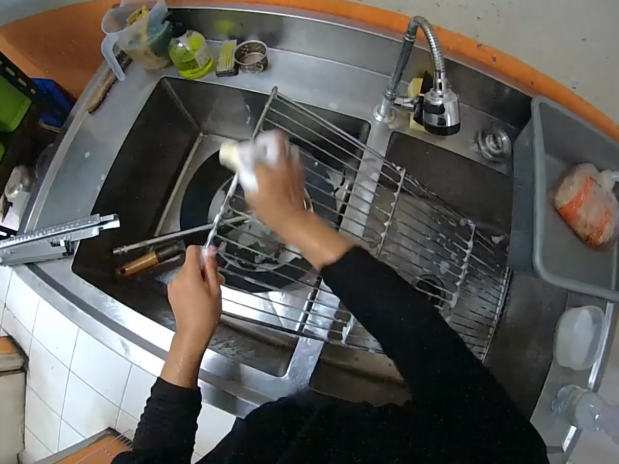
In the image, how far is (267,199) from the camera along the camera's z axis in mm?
381

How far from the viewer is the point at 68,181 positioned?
57.5 cm

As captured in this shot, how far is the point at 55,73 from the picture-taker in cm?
98.8

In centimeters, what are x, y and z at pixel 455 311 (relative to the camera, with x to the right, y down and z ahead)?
(34.6, 18.7, 66.7)

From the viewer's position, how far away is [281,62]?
0.623 m

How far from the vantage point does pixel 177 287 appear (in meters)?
0.370

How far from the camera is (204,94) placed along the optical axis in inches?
31.05

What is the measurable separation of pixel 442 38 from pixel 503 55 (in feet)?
0.417

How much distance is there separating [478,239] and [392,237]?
33.2cm

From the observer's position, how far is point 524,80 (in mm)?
470

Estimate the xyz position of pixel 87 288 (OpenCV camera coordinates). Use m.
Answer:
(-0.446, 0.123, 0.512)

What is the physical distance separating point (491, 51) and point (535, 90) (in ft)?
0.409

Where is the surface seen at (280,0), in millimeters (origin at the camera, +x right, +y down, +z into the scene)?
(-46, -458, 496)

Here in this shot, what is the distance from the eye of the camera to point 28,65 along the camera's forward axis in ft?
2.921

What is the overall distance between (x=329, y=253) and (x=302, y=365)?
225 mm

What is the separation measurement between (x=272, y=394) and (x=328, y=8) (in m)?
0.716

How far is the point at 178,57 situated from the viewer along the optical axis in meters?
0.561
